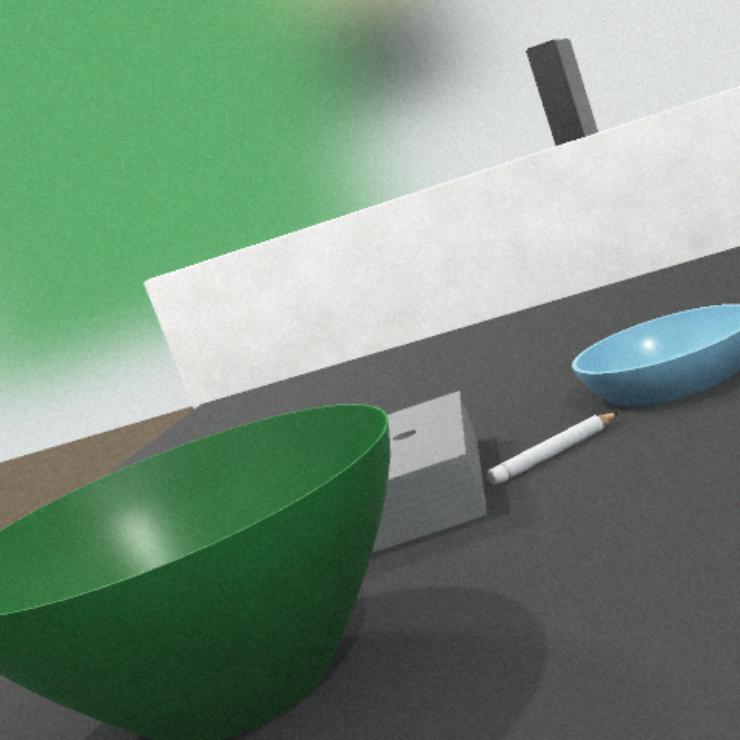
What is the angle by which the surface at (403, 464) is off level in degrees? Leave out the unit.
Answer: 1
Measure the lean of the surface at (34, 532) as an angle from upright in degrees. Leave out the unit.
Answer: 15
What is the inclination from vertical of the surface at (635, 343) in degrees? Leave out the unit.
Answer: 25
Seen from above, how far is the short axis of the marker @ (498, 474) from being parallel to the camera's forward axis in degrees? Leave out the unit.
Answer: 26
